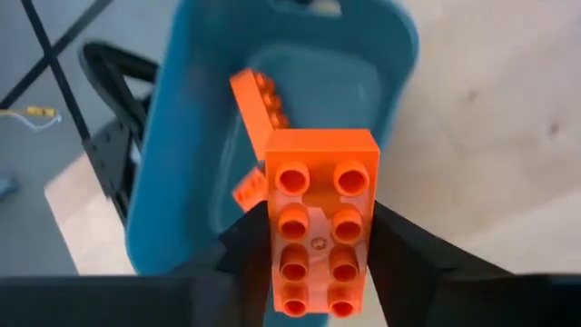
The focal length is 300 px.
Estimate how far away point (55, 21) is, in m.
1.53
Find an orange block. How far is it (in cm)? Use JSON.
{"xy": [321, 163], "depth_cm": 8.2}
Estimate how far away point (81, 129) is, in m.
1.52
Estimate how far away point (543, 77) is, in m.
0.18
